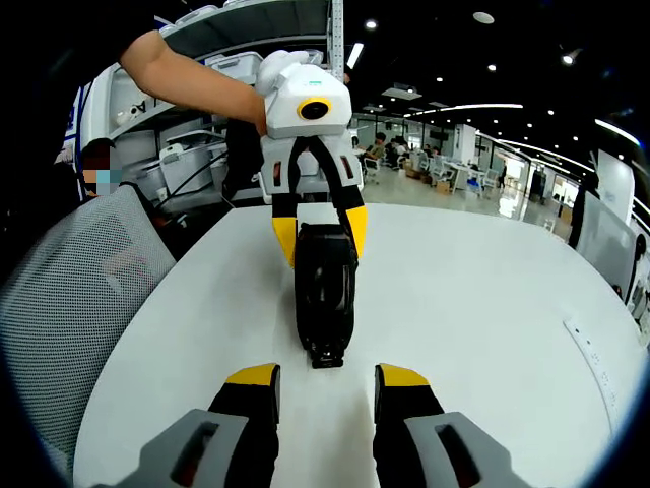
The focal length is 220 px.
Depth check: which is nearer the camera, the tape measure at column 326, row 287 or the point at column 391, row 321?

The tape measure at column 326, row 287

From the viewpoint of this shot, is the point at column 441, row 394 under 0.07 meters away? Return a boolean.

False

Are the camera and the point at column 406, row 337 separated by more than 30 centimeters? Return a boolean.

False

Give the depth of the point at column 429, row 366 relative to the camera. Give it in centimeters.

15.0 centimeters

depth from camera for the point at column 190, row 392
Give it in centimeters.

12.1 centimeters

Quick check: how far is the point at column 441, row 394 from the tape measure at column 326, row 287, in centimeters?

12.4 centimeters

